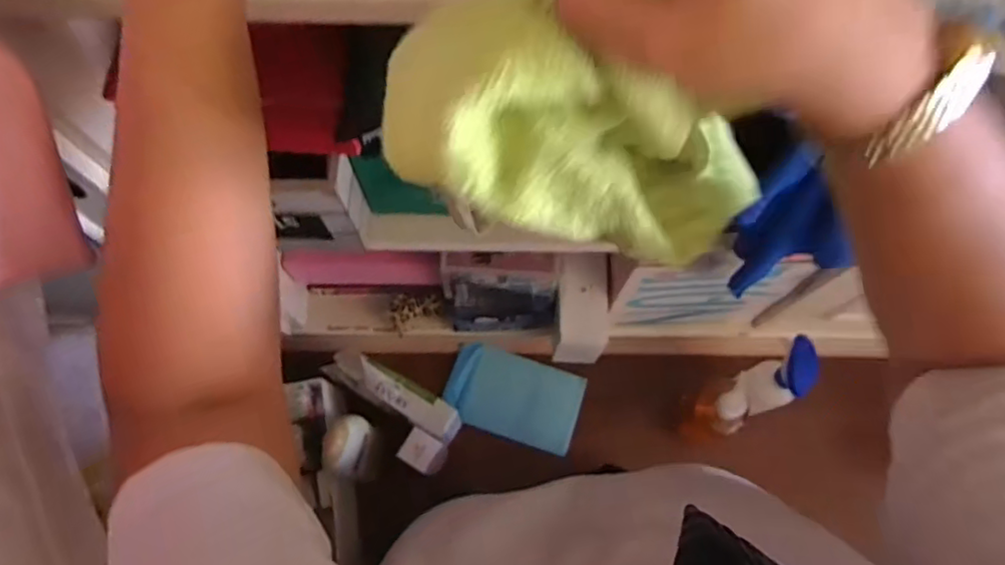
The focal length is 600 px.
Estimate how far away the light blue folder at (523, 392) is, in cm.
102.7
